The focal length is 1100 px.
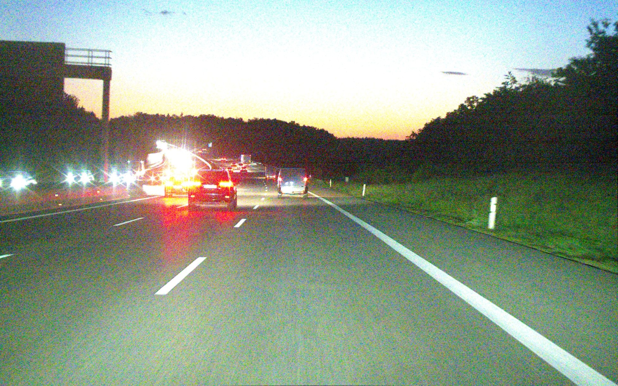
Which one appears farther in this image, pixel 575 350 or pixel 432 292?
pixel 432 292

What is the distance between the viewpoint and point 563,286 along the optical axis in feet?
50.6

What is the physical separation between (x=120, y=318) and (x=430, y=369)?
399 cm

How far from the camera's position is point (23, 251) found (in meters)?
20.5

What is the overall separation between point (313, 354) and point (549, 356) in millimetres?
2003

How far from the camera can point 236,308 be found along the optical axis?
12.3 metres

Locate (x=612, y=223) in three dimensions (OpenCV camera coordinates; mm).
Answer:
(8516, 958, 30760)

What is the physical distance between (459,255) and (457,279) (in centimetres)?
477

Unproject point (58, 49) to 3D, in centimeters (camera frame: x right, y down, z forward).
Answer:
(-1492, -833, 6629)

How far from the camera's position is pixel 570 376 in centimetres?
844

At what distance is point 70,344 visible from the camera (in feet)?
31.3

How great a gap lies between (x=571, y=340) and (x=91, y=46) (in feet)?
189

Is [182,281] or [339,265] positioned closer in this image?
[182,281]

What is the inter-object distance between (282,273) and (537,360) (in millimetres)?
8043

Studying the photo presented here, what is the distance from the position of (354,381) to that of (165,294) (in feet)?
19.6

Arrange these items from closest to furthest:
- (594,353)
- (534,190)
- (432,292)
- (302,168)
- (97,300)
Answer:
1. (594,353)
2. (97,300)
3. (432,292)
4. (534,190)
5. (302,168)

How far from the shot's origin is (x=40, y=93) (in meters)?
66.5

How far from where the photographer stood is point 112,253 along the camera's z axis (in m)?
20.2

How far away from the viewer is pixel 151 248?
71.1 ft

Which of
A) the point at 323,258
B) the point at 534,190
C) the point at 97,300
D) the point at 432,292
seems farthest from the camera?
the point at 534,190

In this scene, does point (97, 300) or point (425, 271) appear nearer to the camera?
point (97, 300)

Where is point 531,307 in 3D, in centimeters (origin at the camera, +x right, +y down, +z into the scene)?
(263, 137, 1292)

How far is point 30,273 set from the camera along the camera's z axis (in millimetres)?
16126
